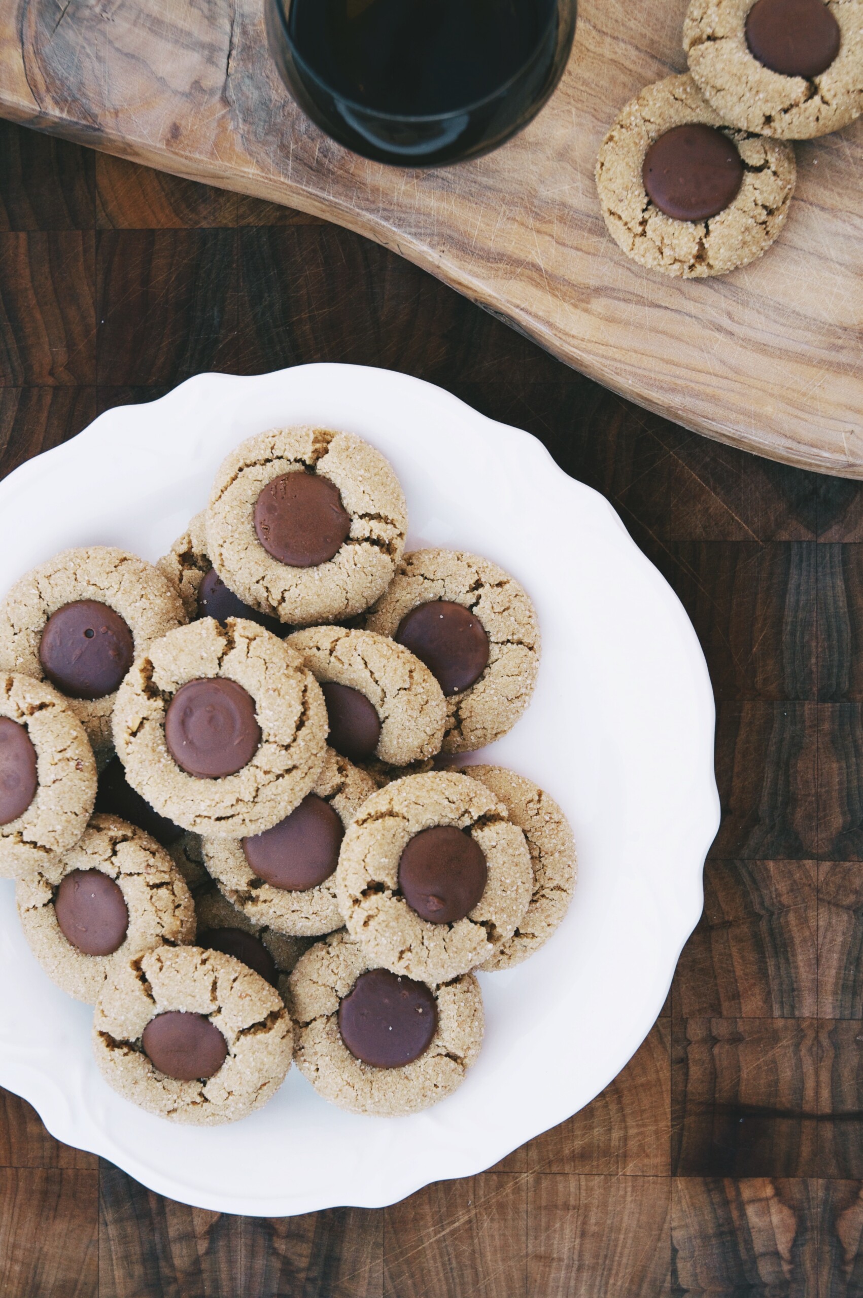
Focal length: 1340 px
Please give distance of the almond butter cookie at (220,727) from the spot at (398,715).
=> 5 cm
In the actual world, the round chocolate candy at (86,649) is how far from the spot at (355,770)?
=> 9 cm
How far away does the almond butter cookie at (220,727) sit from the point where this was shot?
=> 36 cm
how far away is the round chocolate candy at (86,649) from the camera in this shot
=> 39 cm
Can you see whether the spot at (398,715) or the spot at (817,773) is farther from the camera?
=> the spot at (817,773)
